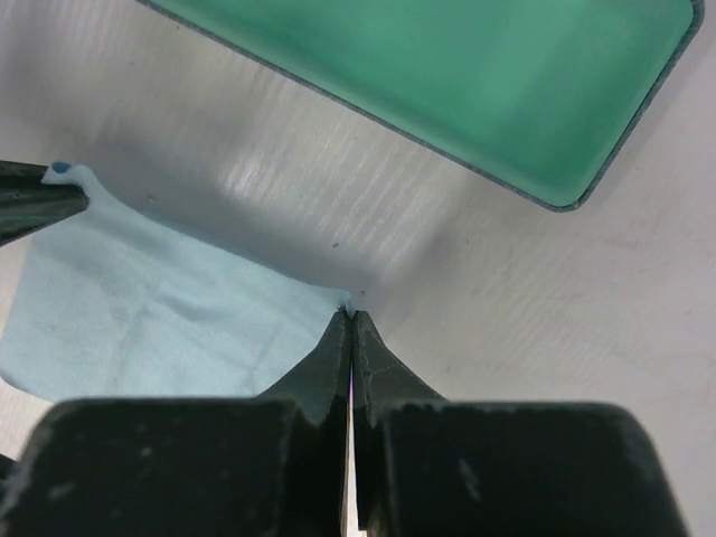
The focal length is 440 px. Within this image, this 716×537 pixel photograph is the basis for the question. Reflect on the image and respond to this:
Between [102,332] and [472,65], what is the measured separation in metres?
0.172

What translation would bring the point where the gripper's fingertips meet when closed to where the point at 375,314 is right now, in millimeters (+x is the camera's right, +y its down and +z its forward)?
(8, 0, 18)

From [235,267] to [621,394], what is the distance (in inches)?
6.21

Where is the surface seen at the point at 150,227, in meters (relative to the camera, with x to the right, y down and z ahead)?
(-0.077, -0.016, 0.160)

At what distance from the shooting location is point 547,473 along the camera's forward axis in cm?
3.1

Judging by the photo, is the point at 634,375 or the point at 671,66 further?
the point at 634,375

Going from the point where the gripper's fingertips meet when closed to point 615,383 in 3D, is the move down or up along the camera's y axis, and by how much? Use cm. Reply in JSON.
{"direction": "down", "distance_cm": 2.7}

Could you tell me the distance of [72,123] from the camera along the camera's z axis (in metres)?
0.152

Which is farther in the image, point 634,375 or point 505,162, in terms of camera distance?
point 634,375

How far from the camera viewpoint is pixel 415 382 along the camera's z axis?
0.289 feet

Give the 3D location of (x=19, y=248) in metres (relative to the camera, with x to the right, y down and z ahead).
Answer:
(-0.132, -0.008, 0.168)

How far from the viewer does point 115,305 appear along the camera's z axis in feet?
0.568

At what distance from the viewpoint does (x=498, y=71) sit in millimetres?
137

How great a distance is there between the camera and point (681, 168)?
14.3 cm

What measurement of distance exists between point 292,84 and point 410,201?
0.182 ft

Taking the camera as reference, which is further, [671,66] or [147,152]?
[147,152]

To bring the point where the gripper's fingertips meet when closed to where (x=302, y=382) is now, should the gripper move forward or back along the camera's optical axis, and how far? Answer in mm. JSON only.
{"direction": "back", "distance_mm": 63}

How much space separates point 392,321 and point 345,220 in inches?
1.68

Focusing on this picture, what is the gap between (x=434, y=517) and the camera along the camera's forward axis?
0.029 meters

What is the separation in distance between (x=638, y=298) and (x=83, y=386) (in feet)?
0.742

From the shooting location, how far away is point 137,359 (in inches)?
7.11

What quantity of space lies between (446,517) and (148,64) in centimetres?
16.3

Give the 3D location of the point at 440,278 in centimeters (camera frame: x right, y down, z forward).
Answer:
(3.0, 0.3, 16.1)

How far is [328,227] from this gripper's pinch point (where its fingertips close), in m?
0.034

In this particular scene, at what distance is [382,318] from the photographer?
16.7cm
